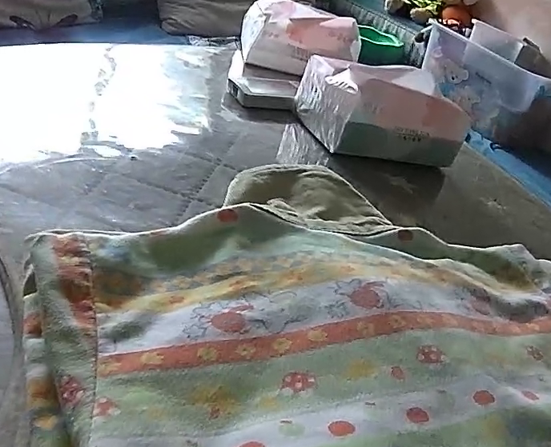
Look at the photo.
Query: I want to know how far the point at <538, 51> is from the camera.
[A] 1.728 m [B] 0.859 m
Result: A
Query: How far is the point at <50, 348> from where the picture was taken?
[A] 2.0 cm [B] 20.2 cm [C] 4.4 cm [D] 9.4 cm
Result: B
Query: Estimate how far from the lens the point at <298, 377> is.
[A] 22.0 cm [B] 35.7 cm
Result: A
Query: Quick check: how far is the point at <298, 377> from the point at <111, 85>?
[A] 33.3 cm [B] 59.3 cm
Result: A
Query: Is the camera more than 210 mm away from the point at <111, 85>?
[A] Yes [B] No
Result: A
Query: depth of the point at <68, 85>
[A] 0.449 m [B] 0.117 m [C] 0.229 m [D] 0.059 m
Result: A
